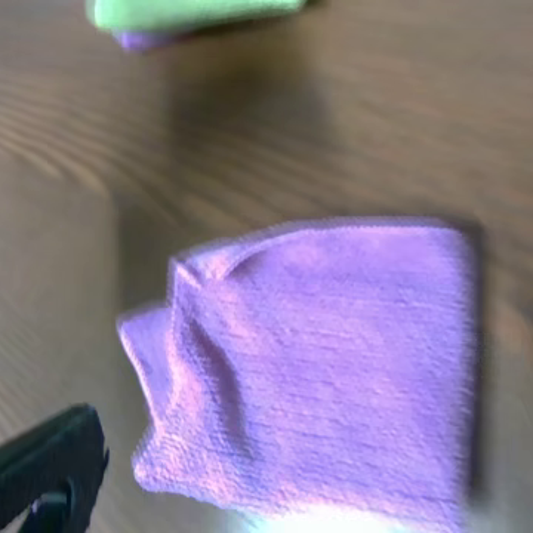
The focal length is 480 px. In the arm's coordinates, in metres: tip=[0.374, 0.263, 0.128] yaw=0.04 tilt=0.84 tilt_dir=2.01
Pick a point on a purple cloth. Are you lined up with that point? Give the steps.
Purple cloth: at (304, 353)
Where the gripper would land if it went straight down: (438, 436)
Offset right in the image ≈ -0.054 m
Offset up in the image ≈ 0.034 m
Image right, in the arm's axes = (cos(yaw), sin(yaw)) = (cos(0.04), sin(0.04)) = (0.999, 0.040)
Image up, in the arm's axes = (-sin(yaw), cos(yaw)) = (-0.040, 0.999)
Move = offset right * image right + offset up * image up = -0.054 * (0.999, 0.040) + 0.034 * (-0.040, 0.999) = (-0.055, 0.032) m
Target = tip + move = (0.374, 0.263) + (-0.055, 0.032) = (0.319, 0.295) m
Length of the move = sqrt((-0.055)^2 + 0.032^2) = 0.064 m
Lined up (within 0.02 m)? 0.064 >= 0.02, so no
